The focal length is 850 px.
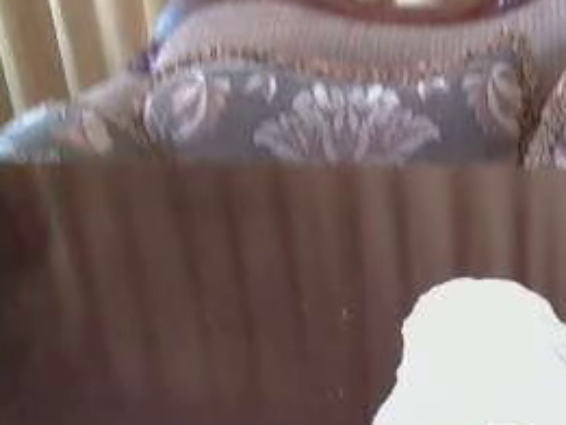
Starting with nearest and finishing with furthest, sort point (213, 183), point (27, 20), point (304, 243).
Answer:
point (304, 243)
point (213, 183)
point (27, 20)

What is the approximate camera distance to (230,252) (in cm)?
41.4

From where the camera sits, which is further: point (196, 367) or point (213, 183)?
point (213, 183)

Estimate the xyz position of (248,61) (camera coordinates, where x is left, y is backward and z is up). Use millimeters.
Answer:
(56, -1549, 266)

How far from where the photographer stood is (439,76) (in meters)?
1.452

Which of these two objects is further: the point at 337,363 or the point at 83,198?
the point at 83,198

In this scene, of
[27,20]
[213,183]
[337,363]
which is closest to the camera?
[337,363]

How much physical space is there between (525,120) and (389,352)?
1180mm

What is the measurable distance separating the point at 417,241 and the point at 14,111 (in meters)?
2.445

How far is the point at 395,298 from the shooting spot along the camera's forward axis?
34.6cm

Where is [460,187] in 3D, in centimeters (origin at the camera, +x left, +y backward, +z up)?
(-9.6, -44.8, 1.3)

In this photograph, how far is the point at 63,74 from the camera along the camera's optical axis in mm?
2581

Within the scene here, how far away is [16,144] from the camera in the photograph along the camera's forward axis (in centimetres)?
147.2

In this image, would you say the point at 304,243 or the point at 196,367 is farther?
the point at 304,243

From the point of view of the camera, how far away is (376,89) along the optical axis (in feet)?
4.843

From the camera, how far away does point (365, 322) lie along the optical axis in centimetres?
33.2

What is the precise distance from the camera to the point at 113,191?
513 millimetres

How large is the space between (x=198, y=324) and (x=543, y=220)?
170mm

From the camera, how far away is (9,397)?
324 millimetres

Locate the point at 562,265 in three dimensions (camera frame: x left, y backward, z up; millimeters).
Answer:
(-120, -351, -23)

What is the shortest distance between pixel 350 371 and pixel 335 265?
90 mm

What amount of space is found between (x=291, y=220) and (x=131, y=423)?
0.556 feet

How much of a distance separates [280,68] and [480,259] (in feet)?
3.928
